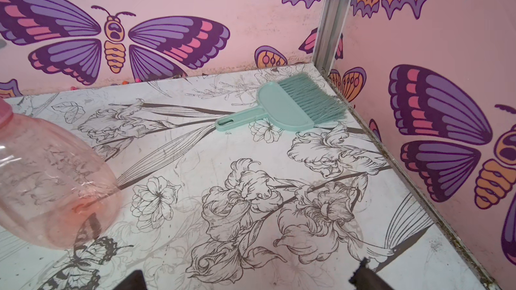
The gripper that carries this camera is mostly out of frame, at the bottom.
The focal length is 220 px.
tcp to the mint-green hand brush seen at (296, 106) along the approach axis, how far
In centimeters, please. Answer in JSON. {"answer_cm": 27.7}
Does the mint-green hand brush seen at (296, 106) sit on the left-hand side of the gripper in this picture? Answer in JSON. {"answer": false}
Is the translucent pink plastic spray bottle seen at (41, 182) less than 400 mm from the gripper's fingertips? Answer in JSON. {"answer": true}
